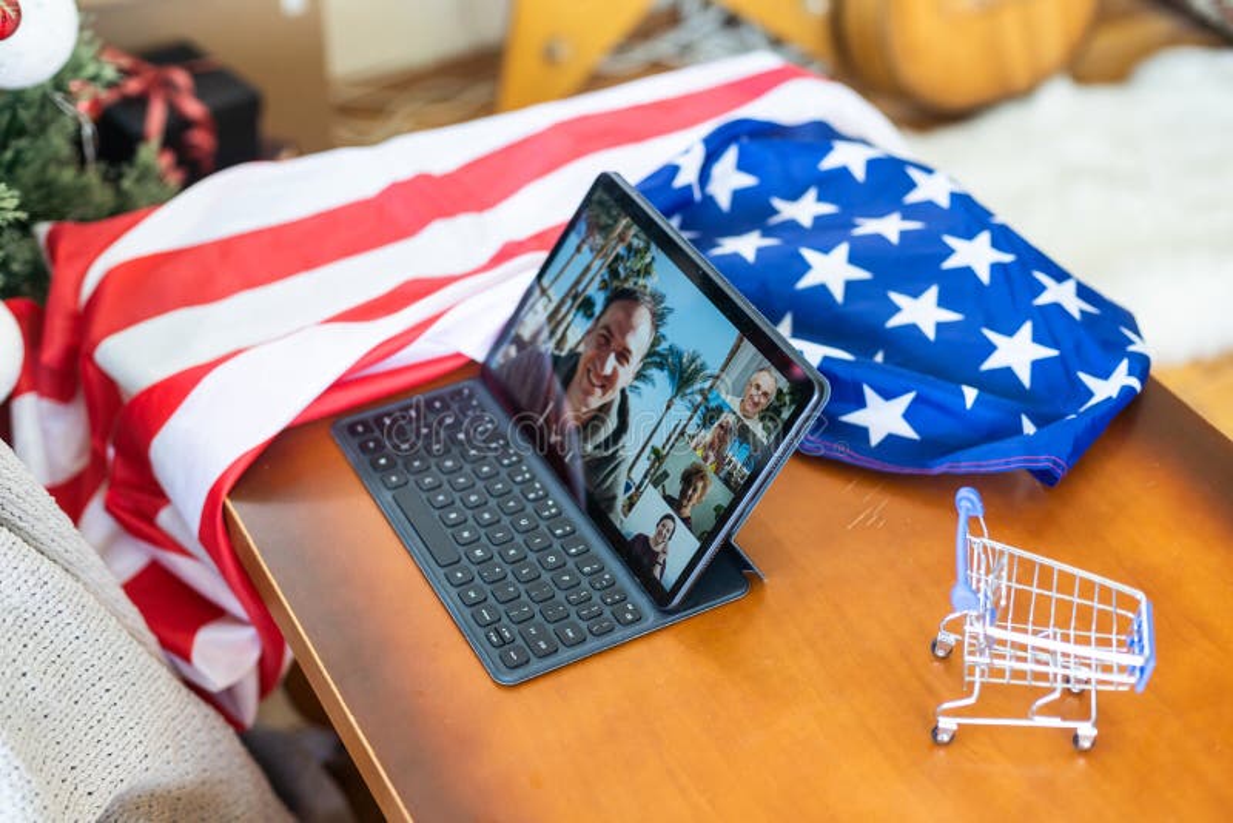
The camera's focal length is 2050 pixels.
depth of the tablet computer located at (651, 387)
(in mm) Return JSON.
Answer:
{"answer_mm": 1215}
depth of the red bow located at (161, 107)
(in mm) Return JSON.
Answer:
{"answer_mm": 1842}
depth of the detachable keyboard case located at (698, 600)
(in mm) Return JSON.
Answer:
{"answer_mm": 1174}
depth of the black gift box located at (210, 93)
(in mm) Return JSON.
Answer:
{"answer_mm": 1883}
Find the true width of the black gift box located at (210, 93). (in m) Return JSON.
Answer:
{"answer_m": 0.150}
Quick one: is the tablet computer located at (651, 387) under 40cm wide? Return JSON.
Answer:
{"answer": true}
